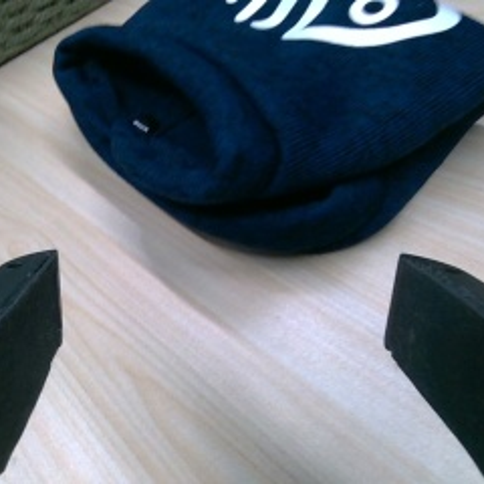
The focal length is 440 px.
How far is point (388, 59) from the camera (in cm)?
17.9
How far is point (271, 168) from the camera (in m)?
0.157
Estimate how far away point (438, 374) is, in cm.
7.7
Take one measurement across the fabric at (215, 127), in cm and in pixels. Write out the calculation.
Real span ≈ 18.6 cm
Endpoints: (79, 127), (470, 127)
Span in the image = 470 − 79 = 391 px
